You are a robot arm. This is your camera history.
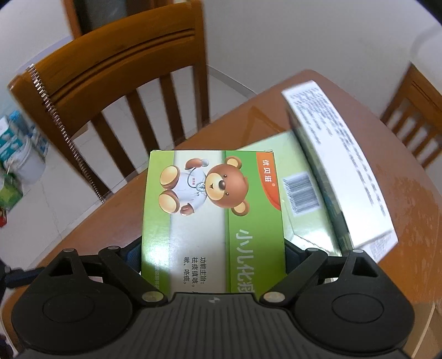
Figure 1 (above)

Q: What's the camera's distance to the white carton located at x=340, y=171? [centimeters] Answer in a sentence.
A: It's about 12.3 centimeters away.
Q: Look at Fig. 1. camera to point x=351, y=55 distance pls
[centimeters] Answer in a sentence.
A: It's about 64.6 centimeters away.
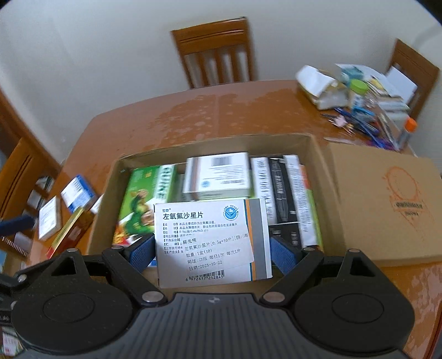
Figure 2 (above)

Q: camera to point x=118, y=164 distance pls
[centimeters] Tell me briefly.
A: About 29.4 centimeters.
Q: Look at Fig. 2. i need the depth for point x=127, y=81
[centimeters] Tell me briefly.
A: Maybe 109.0 centimeters.
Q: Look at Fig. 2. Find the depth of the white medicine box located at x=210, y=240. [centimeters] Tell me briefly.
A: 12.9 centimeters from the camera.
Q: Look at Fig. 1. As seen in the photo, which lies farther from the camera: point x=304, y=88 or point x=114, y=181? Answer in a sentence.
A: It would be point x=114, y=181.
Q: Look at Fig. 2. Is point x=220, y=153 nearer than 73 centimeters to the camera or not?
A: Yep
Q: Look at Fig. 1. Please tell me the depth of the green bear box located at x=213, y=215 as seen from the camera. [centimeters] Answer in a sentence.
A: It's 11.3 centimeters away.
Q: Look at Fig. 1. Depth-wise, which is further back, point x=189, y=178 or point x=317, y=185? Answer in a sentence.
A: It would be point x=317, y=185.
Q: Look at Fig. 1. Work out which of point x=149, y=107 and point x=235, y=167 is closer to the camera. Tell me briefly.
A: Closer: point x=235, y=167
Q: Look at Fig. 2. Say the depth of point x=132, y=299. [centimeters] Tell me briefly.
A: Estimated at 5.7 centimeters.
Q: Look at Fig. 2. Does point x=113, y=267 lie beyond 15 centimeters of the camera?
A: Nope
